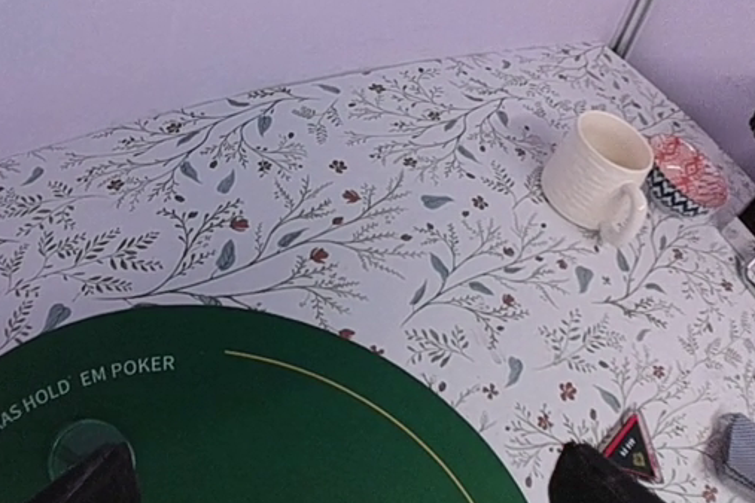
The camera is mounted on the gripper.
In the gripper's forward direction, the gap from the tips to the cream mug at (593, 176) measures 0.35 metres.
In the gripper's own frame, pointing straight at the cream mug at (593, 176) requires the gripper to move down.
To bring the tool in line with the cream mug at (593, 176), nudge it right.
